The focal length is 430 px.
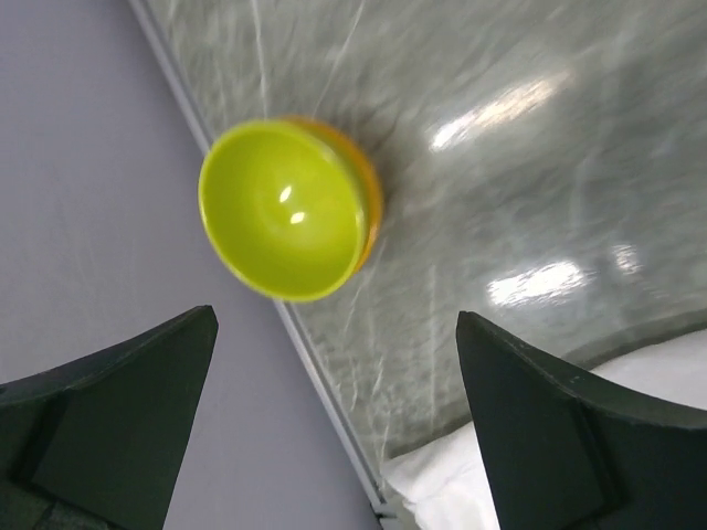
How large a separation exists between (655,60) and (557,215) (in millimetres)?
93

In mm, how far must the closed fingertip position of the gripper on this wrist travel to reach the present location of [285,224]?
171

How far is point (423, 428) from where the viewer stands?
36.3 centimetres

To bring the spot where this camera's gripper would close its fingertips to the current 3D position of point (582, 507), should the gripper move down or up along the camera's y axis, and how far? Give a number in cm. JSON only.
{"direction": "down", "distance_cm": 2.1}

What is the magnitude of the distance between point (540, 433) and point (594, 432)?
0.065 feet

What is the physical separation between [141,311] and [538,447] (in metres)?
0.307

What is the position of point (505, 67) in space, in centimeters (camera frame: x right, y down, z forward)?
(9.1, -11.8, 25.3)

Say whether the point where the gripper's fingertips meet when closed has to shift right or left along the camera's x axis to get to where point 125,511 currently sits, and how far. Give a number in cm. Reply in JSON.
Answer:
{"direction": "left", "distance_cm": 4.4}

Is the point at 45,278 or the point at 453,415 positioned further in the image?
the point at 453,415

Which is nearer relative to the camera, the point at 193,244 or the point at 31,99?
the point at 31,99

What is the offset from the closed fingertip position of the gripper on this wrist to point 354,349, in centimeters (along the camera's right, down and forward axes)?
(0.8, 5.2, 21.8)

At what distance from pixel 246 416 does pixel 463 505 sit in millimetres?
188

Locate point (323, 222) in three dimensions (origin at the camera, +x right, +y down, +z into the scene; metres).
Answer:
(-0.020, -0.032, 0.304)

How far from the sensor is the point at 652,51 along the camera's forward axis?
0.223 metres

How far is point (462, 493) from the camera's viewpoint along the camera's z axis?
32.2cm

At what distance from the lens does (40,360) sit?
259 millimetres

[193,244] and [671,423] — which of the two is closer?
[671,423]

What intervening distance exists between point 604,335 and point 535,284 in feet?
0.177

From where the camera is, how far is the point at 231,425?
0.356m

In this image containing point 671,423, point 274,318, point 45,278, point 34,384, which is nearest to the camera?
point 671,423

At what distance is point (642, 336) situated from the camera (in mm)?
268

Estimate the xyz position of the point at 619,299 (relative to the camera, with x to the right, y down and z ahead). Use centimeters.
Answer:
(16.6, 2.0, 26.7)

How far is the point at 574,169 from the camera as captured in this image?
10.03 inches

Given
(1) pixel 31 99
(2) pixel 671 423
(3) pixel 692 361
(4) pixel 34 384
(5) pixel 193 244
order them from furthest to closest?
(5) pixel 193 244 > (1) pixel 31 99 > (3) pixel 692 361 > (4) pixel 34 384 > (2) pixel 671 423

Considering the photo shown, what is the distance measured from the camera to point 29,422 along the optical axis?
6.6 cm

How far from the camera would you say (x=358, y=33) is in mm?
283

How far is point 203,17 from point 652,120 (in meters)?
0.313
